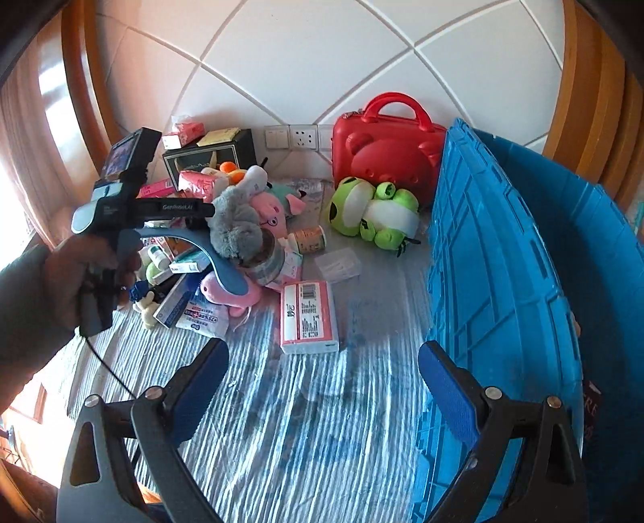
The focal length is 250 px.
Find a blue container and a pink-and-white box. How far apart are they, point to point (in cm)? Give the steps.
Blue container: at (495, 282), depth ≈ 15.8 cm
Pink-and-white box: at (308, 316), depth ≈ 39.0 cm
Offset across the image ≈ 16.8 cm
Depth offset = 39.0 - 15.8 = 23.2 cm
Straight-line distance = sqrt(offset across the image^2 + depth offset^2) = sqrt(16.8^2 + 23.2^2) = 28.6 cm
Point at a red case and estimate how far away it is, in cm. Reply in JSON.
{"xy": [387, 149], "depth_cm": 49.3}
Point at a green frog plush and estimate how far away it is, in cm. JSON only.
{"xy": [370, 217], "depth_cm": 51.4}
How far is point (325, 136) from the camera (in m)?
0.644
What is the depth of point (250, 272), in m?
0.408
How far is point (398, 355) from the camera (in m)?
0.394
